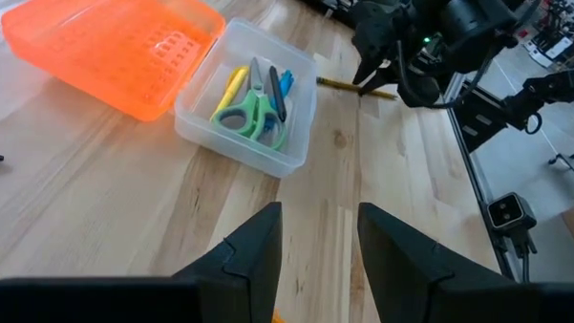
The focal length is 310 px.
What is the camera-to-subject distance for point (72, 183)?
0.23 m

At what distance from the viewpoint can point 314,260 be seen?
279 mm

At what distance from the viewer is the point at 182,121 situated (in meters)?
0.27

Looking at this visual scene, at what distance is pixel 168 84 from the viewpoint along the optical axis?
0.33 metres

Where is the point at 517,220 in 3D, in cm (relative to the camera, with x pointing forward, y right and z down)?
(39.3, 30.3, 7.7)

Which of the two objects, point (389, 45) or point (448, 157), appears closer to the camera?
point (389, 45)

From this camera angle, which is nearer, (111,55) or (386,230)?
(386,230)

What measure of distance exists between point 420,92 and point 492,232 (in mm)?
222

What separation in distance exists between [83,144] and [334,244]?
23.6cm

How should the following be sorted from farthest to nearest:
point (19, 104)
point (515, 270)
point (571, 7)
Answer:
point (571, 7)
point (515, 270)
point (19, 104)

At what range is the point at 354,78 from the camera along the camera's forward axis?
511 mm

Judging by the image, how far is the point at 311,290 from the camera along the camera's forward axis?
259mm

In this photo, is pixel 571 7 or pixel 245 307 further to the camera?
pixel 571 7

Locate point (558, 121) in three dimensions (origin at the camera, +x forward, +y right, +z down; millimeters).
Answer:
(3671, 3340, -489)

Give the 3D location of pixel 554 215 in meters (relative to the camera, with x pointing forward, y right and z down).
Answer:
(2.396, 2.156, 0.435)

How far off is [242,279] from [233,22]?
1.325 feet

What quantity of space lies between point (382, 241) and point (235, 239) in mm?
38

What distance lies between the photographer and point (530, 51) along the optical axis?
445.4 cm

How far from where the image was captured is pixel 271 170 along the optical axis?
0.30 metres

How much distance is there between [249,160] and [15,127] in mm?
182

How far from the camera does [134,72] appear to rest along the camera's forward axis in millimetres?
317

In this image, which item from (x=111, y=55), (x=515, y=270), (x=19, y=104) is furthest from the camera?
(x=515, y=270)

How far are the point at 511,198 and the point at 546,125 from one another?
4094 millimetres
